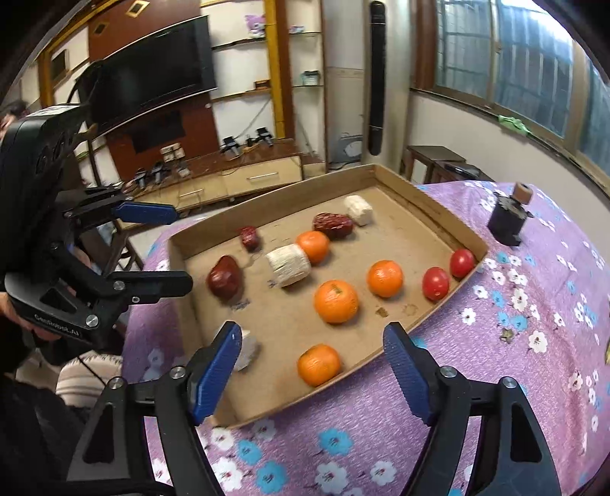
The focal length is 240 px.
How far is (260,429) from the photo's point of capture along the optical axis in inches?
5.50

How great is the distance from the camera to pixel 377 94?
4.436 feet

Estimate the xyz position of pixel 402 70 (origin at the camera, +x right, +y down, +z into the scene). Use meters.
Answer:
(0.683, -1.435, 1.206)

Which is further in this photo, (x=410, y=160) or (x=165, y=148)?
(x=165, y=148)

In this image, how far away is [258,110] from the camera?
5.292 ft

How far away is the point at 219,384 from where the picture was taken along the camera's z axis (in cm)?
8.0

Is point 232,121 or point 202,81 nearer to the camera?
point 202,81

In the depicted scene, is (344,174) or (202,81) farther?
(202,81)

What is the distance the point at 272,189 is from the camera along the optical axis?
172.5 cm

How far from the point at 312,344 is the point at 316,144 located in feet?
6.817

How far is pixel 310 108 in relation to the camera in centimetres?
168.4

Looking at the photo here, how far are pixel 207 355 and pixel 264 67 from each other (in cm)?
204.0

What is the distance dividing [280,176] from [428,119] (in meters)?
1.269

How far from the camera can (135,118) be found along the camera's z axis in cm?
121.1

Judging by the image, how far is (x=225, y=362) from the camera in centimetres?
9.0

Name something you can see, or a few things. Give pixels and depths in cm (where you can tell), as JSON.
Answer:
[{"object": "shallow cardboard tray", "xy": [267, 198], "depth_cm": 26.8}, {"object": "brown roll", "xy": [522, 193]}]

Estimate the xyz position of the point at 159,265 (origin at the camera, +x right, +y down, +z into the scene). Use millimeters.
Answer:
(-190, 4, 252)

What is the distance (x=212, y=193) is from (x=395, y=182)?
63.29 inches
